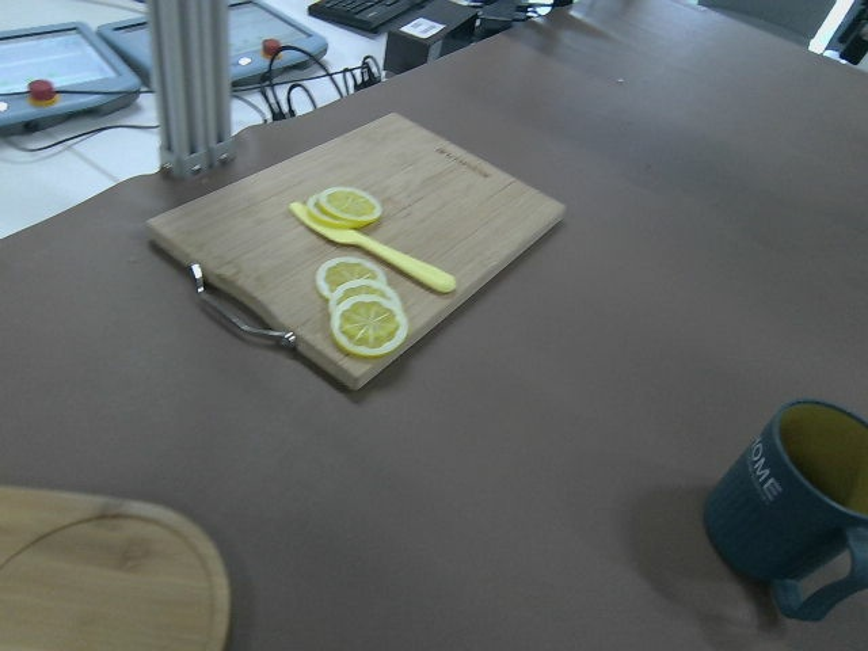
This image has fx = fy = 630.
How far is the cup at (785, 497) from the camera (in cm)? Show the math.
Physical span ~ 12.6 cm
Edge pixels: (785, 404), (785, 615)
Apparent span = 615 - 404 = 211 px
Depth = focal length * physical span / apparent span = 630 * 12.6 / 211 = 37.6 cm
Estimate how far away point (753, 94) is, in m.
1.039
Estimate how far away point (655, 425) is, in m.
0.489
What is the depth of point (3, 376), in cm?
41.6
